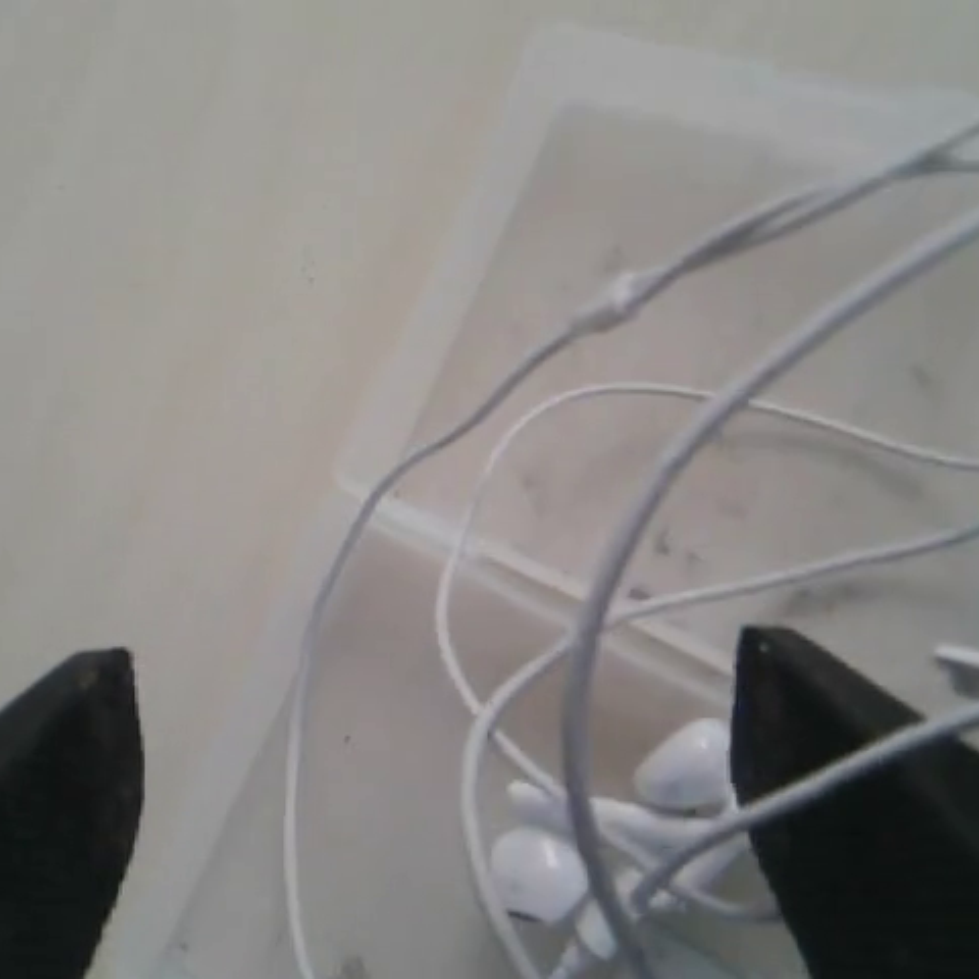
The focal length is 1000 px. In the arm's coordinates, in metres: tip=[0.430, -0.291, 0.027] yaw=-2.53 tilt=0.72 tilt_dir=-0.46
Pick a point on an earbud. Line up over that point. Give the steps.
Earbud: pixel (537, 871)
Going straight down, the gripper lands at: (554, 710)
Error right in the image ≈ -0.004 m
Error up in the image ≈ -0.024 m
Image right, in the arm's axes = (cos(yaw), sin(yaw)) = (cos(-2.53), sin(-2.53)) = (-0.819, -0.574)
Image up, in the arm's axes = (-sin(yaw), cos(yaw)) = (0.574, -0.819)
Move = error right × image right + error up × image up = -0.004 × (-0.819, -0.574) + (-0.024) × (0.574, -0.819) = (-0.011, 0.022) m
Target = tip + move = (0.430, -0.291) + (-0.011, 0.022) = (0.419, -0.269) m
Distance to move = √((-0.011)² + 0.022²) = 0.025 m
Already lined up (within 0.02 m)? 0.025 ≥ 0.02, so no
